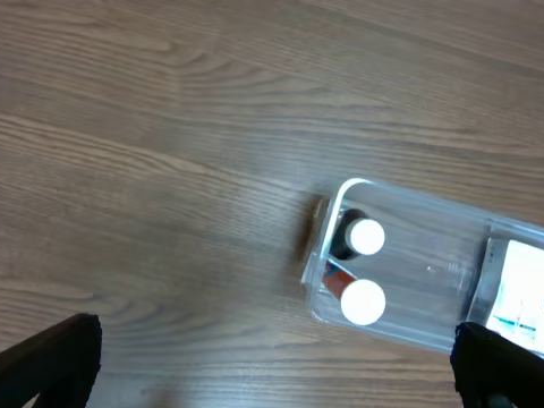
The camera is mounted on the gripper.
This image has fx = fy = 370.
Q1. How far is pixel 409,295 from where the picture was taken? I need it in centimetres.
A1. 42.8

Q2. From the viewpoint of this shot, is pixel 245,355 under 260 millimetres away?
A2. No.

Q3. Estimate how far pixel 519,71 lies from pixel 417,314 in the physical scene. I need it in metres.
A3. 0.326

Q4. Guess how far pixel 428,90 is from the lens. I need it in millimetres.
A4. 438

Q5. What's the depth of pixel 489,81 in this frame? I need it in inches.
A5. 17.6

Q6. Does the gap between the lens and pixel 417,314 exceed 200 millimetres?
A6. Yes.

